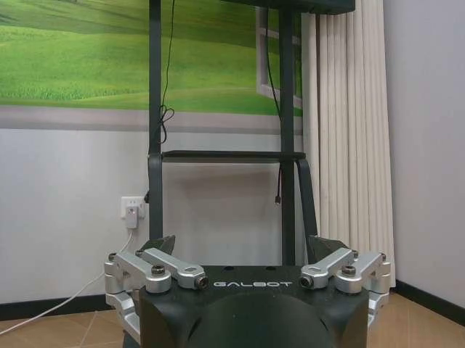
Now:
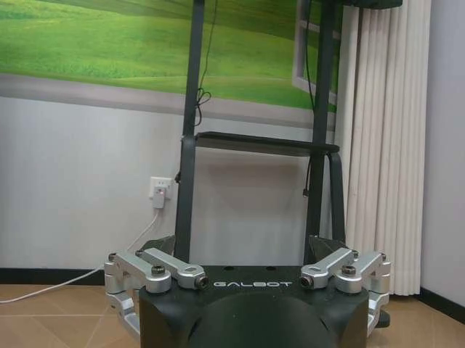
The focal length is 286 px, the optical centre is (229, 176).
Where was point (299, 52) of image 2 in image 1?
[261, 59]
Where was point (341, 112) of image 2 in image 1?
[307, 116]
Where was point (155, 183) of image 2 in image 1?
[127, 202]
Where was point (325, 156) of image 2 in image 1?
[294, 163]
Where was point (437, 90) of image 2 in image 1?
[396, 89]
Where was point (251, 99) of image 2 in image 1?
[217, 110]
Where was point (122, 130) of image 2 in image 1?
[87, 152]
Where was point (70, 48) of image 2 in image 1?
[25, 72]
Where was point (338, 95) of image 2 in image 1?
[303, 99]
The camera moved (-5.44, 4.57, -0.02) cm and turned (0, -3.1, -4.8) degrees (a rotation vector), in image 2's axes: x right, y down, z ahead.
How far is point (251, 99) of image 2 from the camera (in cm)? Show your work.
In image 1: (217, 110)
Lens distortion: small
Without the rotation = (217, 110) rotated by (0, 3.1, 4.8) degrees = (238, 110)
Shift in x = 238 - 251 = -13 px
Pixels from centre = 238 - 229 = 9 px
Depth = (focal length · move right - pixels from centre · move ahead) / shift = (286 · (-5.44) - 9 · (-0.02)) / (-13) = (-1555.84 - (-0.18)) / (-13) = -1555.66 / (-13) = 119.7 cm
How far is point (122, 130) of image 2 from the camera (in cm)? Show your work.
In image 1: (87, 152)
Lens distortion: small
Without the rotation = (87, 152) rotated by (0, 3.1, 4.8) degrees = (108, 142)
Shift in x = 108 - 122 = -14 px
Pixels from centre = 108 - 229 = -121 px
Depth = (focal length · move right - pixels from centre · move ahead) / shift = (286 · (-5.44) - (-121) · (-0.02)) / (-14) = (-1555.84 - 2.42) / (-14) = -1558.26 / (-14) = 111.3 cm
